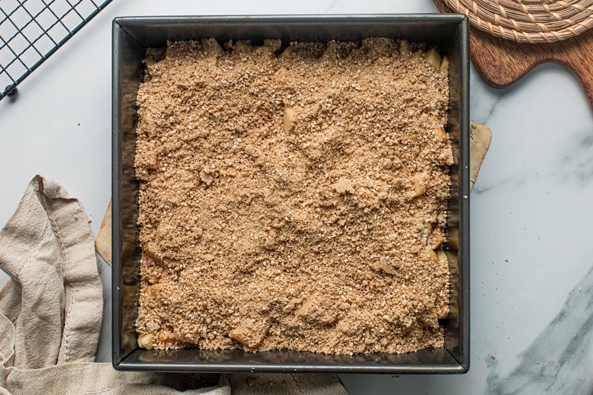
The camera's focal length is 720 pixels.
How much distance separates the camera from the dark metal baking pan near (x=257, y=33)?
About 18.9 in from the camera.

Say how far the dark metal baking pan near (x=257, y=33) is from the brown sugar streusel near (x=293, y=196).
My estimate is 4.4 in.

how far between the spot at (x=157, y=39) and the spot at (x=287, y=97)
About 3.8 in apart.

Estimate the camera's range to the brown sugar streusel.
Its depth is about 18.8 in.

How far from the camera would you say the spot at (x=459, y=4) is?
Depth: 20.0 in.

